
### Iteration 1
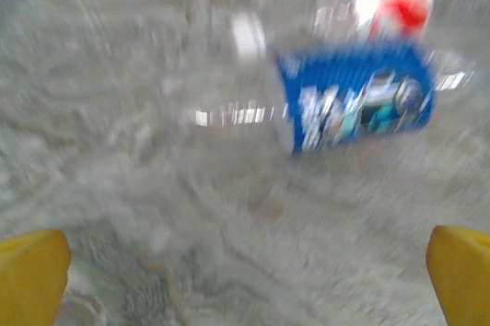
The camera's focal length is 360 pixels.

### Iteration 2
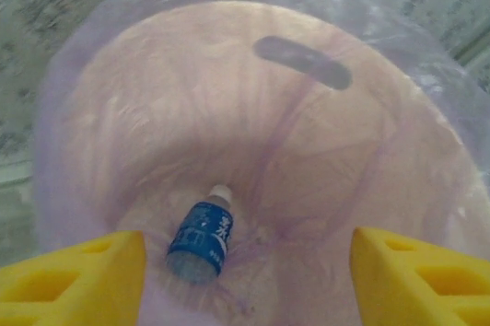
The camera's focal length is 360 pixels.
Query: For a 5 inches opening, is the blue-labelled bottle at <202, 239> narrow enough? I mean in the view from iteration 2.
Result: Yep.
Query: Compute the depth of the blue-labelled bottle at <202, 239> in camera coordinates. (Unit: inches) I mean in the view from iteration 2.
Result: About 15.6 inches.
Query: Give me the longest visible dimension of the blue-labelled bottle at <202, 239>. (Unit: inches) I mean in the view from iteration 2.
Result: About 4.6 inches.
